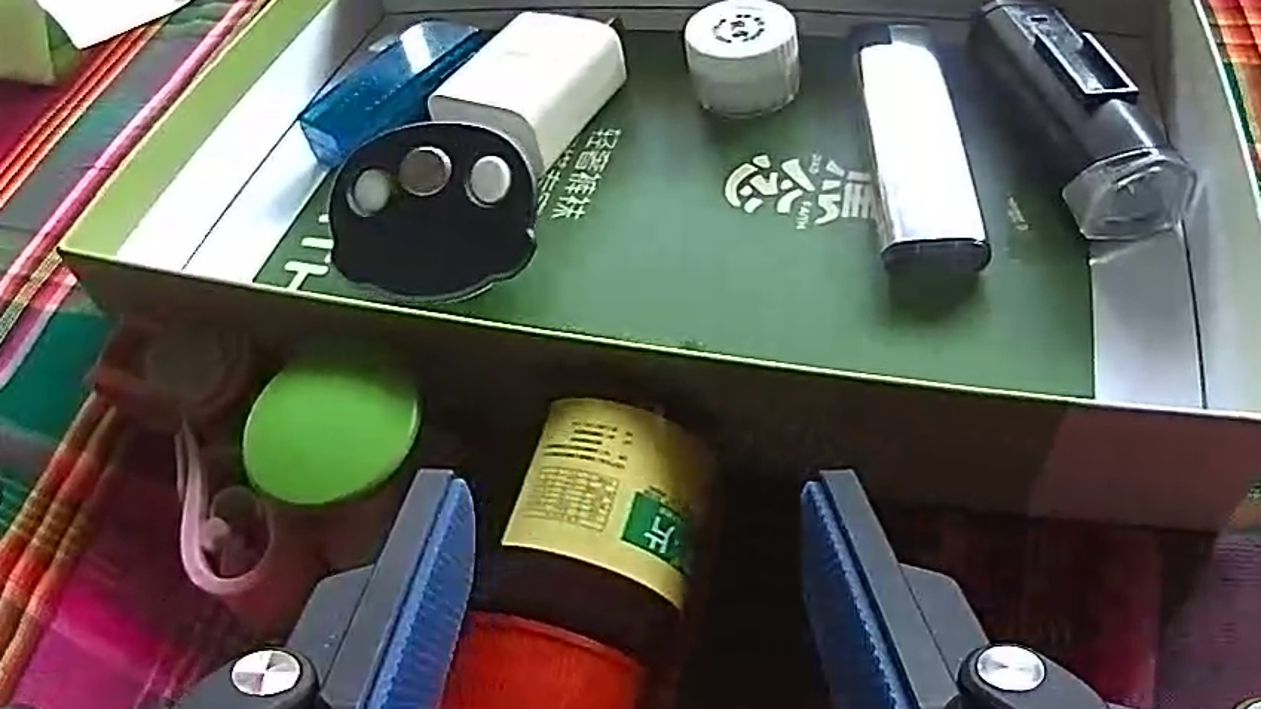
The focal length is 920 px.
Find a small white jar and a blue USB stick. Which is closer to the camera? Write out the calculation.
Small white jar: pixel (741, 52), depth ≈ 20.6 cm
Blue USB stick: pixel (388, 91), depth ≈ 23.0 cm
Depths: 20.6 < 23.0
Closer: small white jar
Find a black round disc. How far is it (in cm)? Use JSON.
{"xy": [432, 211], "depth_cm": 19.1}
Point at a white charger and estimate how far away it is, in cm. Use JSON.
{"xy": [538, 98], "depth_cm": 20.6}
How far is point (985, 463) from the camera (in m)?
0.130
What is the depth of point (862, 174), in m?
0.199
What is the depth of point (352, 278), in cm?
19.2
